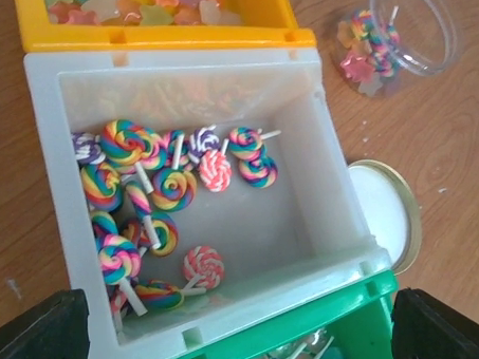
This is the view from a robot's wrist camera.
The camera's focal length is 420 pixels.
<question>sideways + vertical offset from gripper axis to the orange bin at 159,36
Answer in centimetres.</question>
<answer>left: 3.6 centimetres and up: 4.8 centimetres</answer>
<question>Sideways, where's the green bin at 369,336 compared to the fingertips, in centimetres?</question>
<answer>right: 7.6 centimetres</answer>
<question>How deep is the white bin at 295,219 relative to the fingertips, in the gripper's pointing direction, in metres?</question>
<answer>0.164 metres</answer>
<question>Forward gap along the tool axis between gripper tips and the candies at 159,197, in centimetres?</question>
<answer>12.7 centimetres</answer>
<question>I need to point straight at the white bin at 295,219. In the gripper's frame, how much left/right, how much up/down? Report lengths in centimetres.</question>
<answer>right: 3.6 centimetres and down: 7.5 centimetres</answer>
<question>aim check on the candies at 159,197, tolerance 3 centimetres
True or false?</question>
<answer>false</answer>
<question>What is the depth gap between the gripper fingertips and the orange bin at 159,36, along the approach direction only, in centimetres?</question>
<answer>11.3 centimetres</answer>
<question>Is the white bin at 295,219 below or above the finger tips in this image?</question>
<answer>above</answer>
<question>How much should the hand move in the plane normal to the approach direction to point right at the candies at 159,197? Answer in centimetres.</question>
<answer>left: 4.5 centimetres and down: 3.9 centimetres</answer>
